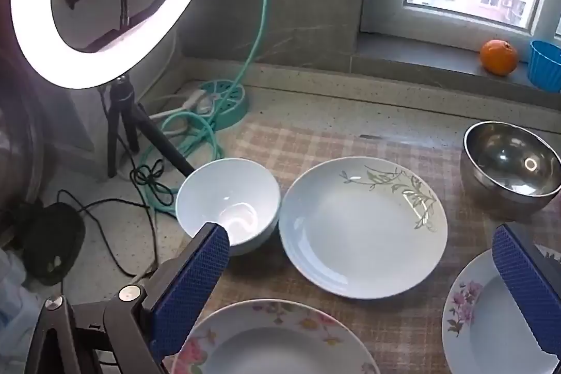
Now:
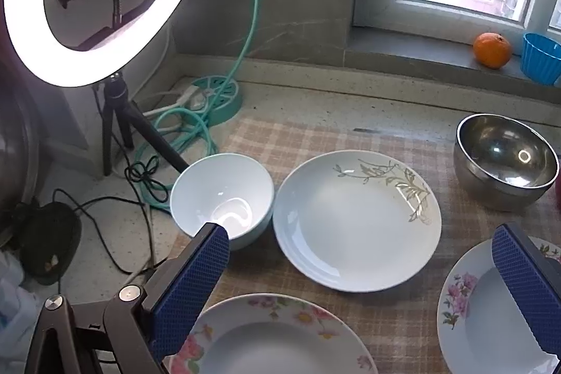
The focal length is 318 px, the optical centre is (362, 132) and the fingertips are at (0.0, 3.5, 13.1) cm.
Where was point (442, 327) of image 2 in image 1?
[446, 334]
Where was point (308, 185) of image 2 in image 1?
[314, 191]
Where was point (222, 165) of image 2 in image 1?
[228, 169]
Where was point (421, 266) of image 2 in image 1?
[427, 274]
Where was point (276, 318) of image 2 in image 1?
[281, 323]
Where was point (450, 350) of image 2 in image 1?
[454, 359]
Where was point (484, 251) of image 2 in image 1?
[489, 257]
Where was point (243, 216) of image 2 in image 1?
[249, 221]
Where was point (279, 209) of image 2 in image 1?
[286, 215]
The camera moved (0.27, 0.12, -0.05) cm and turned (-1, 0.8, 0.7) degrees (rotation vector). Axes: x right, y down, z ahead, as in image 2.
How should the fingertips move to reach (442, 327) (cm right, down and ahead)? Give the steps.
Match in image 1: (446, 334)
Lens distortion: too large to triangulate
Depth by eye ≈ 24.2 cm
Right of the camera ≈ 7.2 cm
Down from the camera ≈ 17.6 cm
From the fingertips = (right, down, depth) − fingertips = (7.2, 17.6, 24.2) − (0.0, 3.5, 13.1) = (7.2, 14.1, 11.1) cm
Would closing now pinch that exact spot? no
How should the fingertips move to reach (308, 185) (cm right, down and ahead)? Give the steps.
Match in image 1: (314, 191)
Lens distortion: small
Without the rotation = (314, 191) rotated by (1, -0.8, -0.7) degrees = (310, 186)
Parallax in x = 310 − 308 = 2 px, too small to triangulate
Depth by eye ≈ 36.5 cm
Right of the camera ≈ -6.3 cm
Down from the camera ≈ 6.3 cm
From the fingertips = (right, down, depth) − fingertips = (-6.3, 6.3, 36.5) − (0.0, 3.5, 13.1) = (-6.3, 2.8, 23.4) cm
Would closing now pinch that exact spot? no
